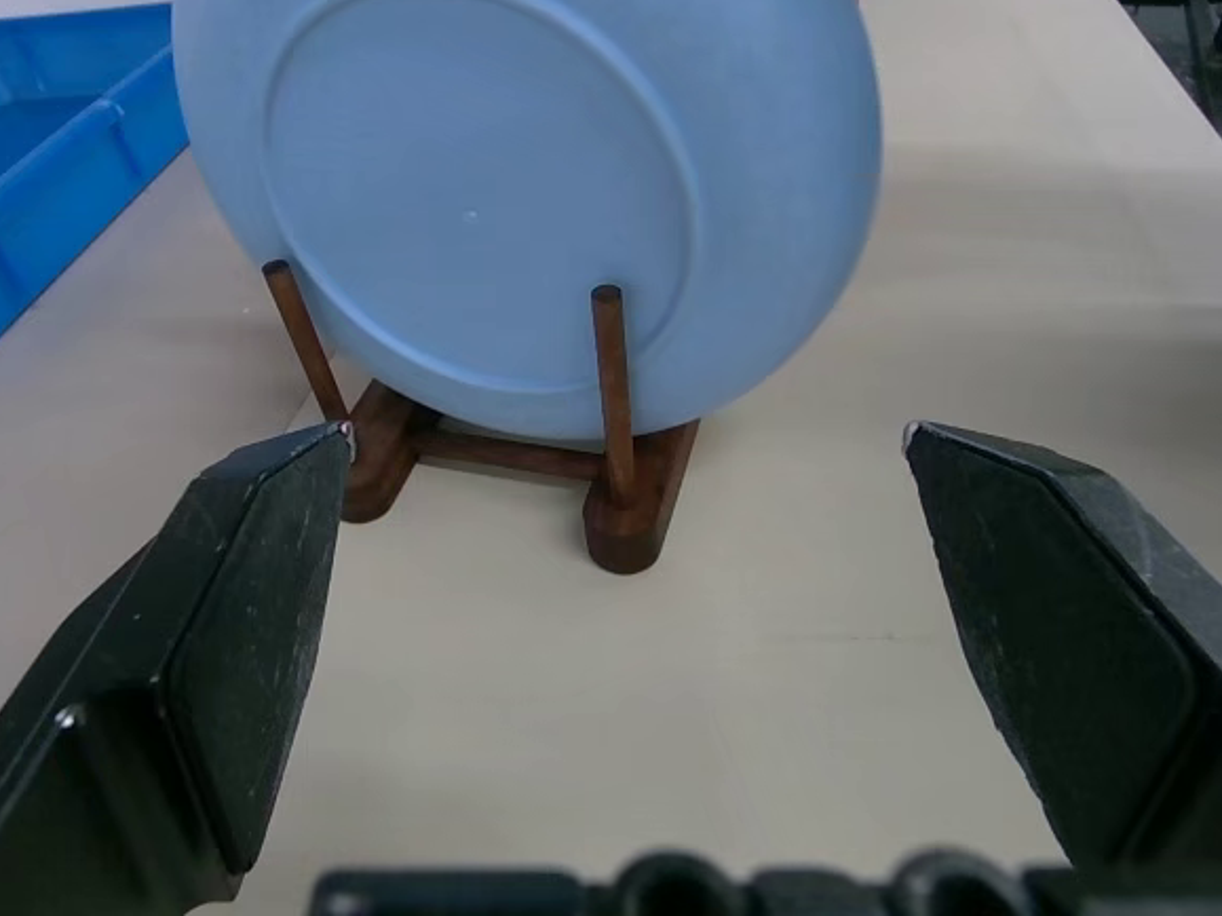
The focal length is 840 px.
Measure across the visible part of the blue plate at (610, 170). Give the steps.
True size ~ 17.5 cm
Endpoints: (203, 170), (879, 170)
Size in the image = 879 - 203 = 676 px
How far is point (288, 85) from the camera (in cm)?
19.6
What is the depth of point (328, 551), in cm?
9.4
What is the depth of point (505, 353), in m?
0.23
